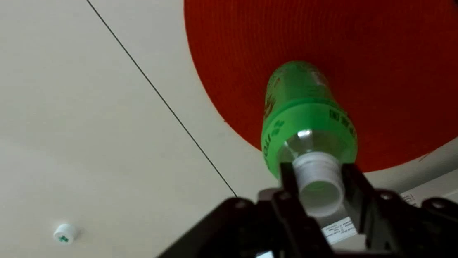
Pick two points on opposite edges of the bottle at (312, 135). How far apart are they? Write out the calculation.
Physical span ≈ 6.0 cm
Endpoints: (266, 163), (346, 116)
Apparent span = √((346 − 266)² + (163 − 116)²) = 93 px
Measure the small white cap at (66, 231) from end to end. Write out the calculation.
Physical span ≈ 3.1 cm
Endpoints: (59, 242), (71, 225)
Apparent span = √((71 − 59)² + (242 − 225)²) = 21 px
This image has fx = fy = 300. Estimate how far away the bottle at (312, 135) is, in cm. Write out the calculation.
Distance from the camera = focal length × physical span / apparent span = 300 × 6.0 / 93 = 19.4 cm
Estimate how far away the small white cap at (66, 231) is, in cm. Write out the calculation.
Distance from the camera = focal length × physical span / apparent span = 300 × 3.1 / 21 = 44.3 cm
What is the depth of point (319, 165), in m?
0.163
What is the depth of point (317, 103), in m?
0.194
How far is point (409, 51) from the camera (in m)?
0.329
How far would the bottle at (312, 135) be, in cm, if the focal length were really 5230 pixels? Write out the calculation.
Distance from the camera = focal length × physical span / apparent span = 5230 × 6.0 / 93 = 337.4 cm
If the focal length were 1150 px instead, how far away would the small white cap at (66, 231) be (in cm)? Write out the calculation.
Distance from the camera = focal length × physical span / apparent span = 1150 × 3.1 / 21 = 169.8 cm
